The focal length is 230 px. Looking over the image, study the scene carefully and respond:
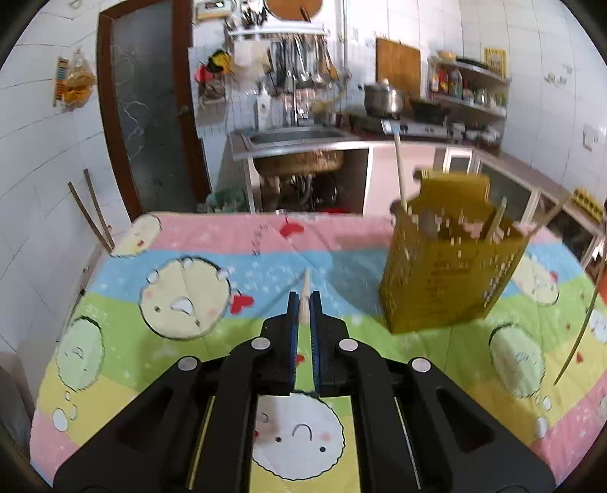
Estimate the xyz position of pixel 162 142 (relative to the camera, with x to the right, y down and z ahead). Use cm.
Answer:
(-87.0, -61.1, 115.9)

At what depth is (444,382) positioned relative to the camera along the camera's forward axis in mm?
49

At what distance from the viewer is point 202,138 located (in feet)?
4.040

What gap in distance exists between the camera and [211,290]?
290 millimetres

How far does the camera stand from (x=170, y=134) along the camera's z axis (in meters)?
1.148

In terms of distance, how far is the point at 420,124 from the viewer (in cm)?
109.3

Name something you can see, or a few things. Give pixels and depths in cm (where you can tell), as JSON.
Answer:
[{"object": "holder", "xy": [452, 273], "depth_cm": 18.5}, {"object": "blanket", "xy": [136, 363], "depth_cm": 18.9}, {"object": "pale wooden chopstick", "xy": [305, 283]}]

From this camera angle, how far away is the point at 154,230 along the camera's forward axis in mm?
396

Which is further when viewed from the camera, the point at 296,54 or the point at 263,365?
the point at 296,54

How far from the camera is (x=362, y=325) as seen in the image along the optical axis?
0.248 metres

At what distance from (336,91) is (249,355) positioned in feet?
5.144

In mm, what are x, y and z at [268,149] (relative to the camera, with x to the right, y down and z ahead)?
(-136, -356, 857)

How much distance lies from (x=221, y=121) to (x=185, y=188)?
493 millimetres

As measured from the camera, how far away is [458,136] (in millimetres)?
1183

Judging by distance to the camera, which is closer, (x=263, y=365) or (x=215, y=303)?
(x=263, y=365)

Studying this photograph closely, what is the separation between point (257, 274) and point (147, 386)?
20.6 centimetres

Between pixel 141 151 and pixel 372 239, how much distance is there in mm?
1477

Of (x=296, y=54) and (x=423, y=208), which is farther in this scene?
(x=296, y=54)
